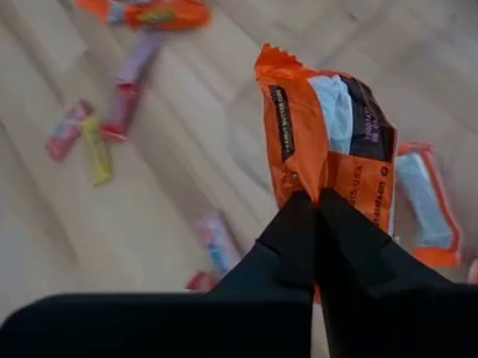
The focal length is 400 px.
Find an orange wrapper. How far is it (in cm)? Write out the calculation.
Pixel: (178, 14)
Edges: (126, 20), (208, 9)
Apparent size = √((208 - 126)² + (20 - 9)²) = 83 px
True size ≈ 7.4 cm
Distance = focal length · true size / apparent size = 400 · 7.4 / 83 = 35.7 cm
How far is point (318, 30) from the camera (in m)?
0.312
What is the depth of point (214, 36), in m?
0.346
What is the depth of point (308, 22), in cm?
31.6
